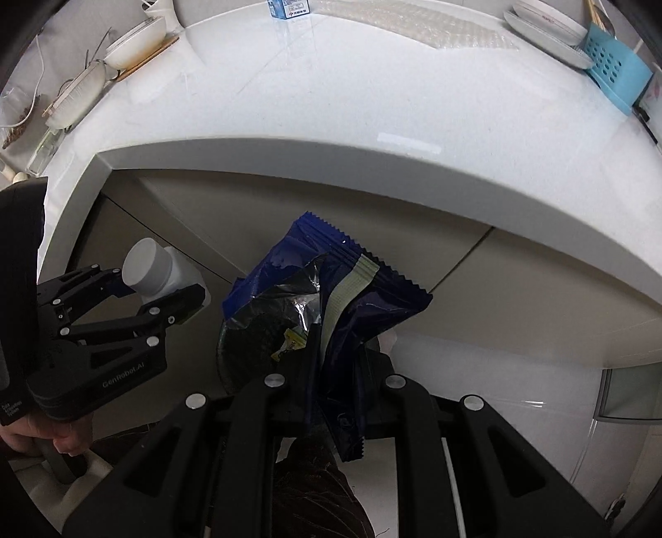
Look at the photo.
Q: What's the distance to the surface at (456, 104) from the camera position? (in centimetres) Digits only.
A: 12.5
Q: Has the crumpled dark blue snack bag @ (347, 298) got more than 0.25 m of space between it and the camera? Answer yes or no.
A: No
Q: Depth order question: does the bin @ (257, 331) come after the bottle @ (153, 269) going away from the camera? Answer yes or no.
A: Yes
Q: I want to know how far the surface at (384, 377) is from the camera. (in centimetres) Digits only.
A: 8.4
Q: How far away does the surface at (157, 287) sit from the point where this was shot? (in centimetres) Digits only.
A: 13.7
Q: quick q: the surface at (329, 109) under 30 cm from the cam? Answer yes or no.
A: Yes
